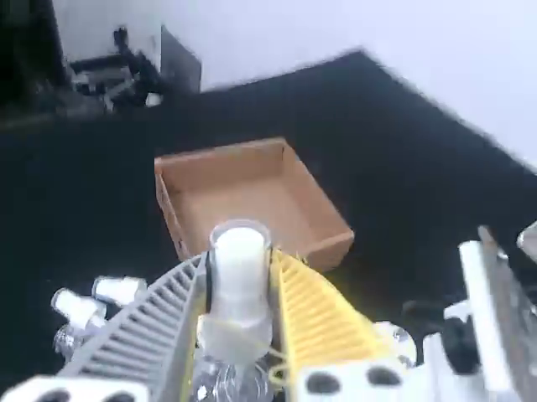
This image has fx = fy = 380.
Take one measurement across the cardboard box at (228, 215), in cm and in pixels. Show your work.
Actual size ~ 17.9 cm
Opposite edges: (167, 225), (328, 200)
Size in pixels = sqrt((328 - 167)**2 + (225 - 200)**2) = 163 px
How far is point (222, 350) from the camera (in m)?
0.132
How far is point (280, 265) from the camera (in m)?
0.125
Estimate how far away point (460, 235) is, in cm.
47.9
